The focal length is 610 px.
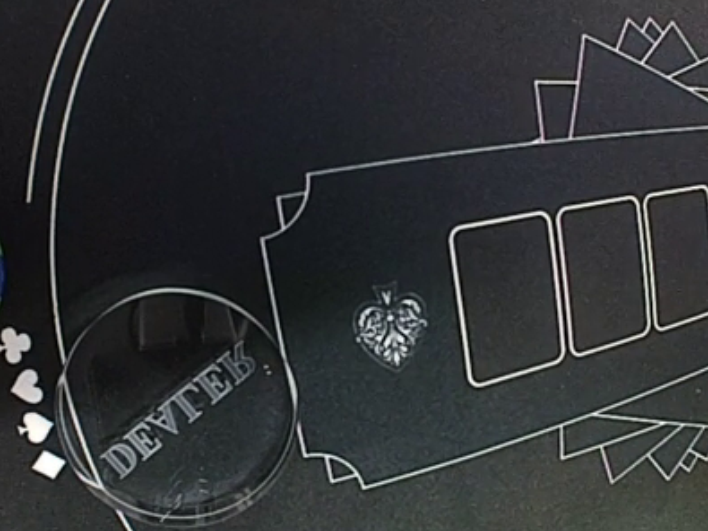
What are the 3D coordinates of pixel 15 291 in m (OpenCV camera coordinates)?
(-0.084, 0.006, 0.135)

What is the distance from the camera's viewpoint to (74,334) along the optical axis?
139 mm

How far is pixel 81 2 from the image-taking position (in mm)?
133

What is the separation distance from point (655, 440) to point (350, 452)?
0.365 ft

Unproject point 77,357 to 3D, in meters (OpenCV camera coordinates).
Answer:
(-0.068, 0.022, 0.138)

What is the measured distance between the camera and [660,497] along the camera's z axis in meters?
0.19

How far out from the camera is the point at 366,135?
0.15 meters

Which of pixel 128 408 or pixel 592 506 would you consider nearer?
pixel 128 408

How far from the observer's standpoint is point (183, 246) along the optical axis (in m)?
0.14

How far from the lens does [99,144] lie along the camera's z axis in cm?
13.8

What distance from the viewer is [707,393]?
7.63 inches

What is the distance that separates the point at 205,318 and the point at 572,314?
10.7 cm

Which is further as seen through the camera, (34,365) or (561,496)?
(561,496)

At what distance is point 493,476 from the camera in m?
0.17

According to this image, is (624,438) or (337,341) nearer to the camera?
(337,341)

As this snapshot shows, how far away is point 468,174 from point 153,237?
0.279 feet

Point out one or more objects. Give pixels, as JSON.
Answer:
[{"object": "clear DEALER disc", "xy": [176, 402]}]

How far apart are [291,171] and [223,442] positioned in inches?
2.77
